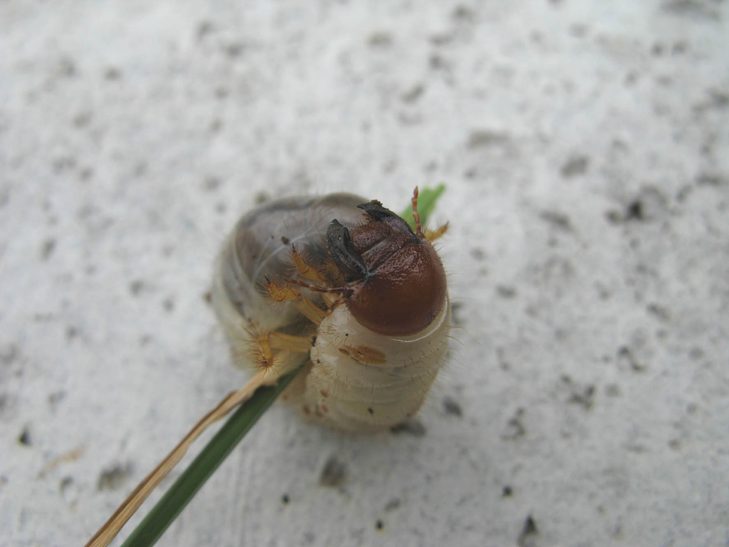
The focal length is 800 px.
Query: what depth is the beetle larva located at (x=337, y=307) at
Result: 49 mm.
